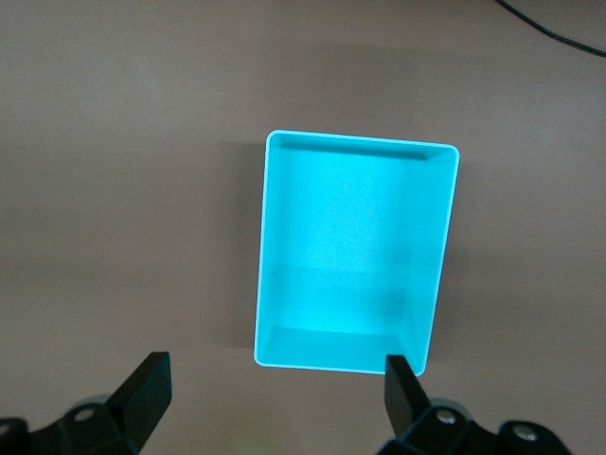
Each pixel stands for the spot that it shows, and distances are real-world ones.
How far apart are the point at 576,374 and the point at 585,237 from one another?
0.241 metres

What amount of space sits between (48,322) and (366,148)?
1.941 ft

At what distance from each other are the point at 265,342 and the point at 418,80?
448 millimetres

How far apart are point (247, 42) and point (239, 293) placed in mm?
382

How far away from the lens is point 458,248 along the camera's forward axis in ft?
1.910

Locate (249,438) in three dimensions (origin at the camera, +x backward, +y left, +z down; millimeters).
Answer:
(-647, 99, 372)

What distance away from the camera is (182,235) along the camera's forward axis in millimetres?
579

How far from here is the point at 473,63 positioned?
0.531 m

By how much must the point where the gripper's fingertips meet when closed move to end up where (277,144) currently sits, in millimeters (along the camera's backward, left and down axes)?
(-356, 28, -179)

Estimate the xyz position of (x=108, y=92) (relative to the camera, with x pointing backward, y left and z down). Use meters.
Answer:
(-0.539, 0.292, -0.203)

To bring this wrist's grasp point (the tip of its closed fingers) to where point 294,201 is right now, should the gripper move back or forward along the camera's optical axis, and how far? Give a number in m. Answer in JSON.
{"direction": "forward", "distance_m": 0.403}

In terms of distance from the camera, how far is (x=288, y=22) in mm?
521

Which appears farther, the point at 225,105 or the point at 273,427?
the point at 273,427

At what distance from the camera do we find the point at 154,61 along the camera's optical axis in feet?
1.744

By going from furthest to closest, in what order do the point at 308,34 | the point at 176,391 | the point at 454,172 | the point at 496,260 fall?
the point at 176,391 → the point at 496,260 → the point at 308,34 → the point at 454,172

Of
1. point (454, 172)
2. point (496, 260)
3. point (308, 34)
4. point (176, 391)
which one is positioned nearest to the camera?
point (454, 172)

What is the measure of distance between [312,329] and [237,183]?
26.6 centimetres

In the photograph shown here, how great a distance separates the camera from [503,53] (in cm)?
52.8

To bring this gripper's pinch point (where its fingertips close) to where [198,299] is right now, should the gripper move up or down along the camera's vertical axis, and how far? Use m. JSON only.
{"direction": "down", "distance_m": 0.055}

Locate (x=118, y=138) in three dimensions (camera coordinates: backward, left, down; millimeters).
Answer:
(-552, 283, -137)

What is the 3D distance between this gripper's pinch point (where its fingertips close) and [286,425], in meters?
0.558

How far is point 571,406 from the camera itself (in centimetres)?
63.3

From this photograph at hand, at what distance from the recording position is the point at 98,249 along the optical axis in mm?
584

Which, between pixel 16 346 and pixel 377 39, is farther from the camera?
pixel 16 346

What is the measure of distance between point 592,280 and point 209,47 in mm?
701

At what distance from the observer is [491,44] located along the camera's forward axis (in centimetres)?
52.6

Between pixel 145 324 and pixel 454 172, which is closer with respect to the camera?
pixel 454 172
